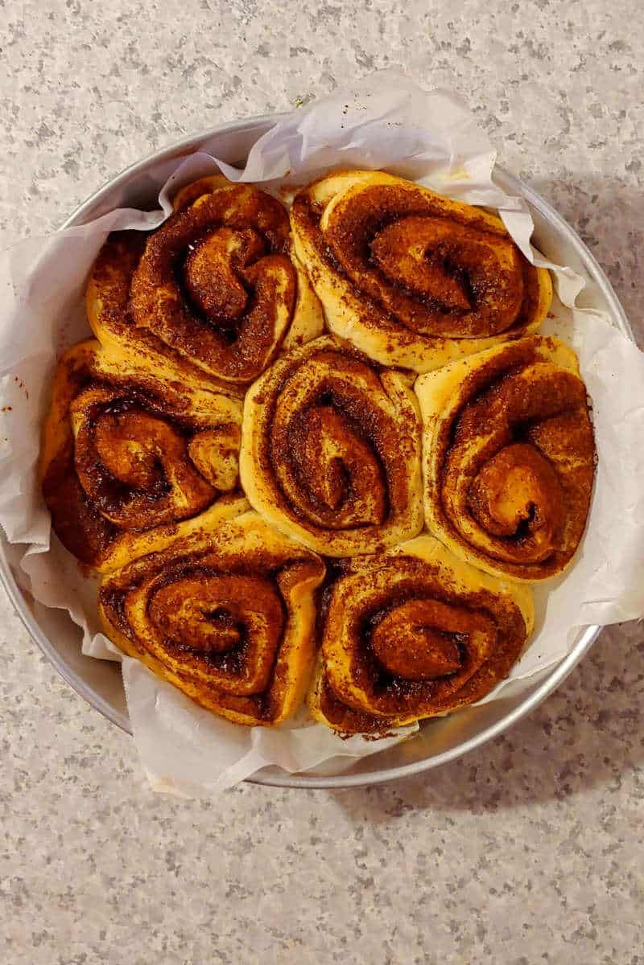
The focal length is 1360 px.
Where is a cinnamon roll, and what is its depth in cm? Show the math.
Pixel: (414, 269)
Opposite edges: (291, 213), (538, 325)
Span in the image = √((538 − 291)² + (325 − 213)²) = 271 px
Physical span ≈ 9.2 cm
Depth = focal length × physical span / span in the image = 1360 × 9.2 / 271 = 46.2 cm
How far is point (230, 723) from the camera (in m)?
0.471
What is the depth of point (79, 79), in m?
0.515
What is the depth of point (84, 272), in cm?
46.7
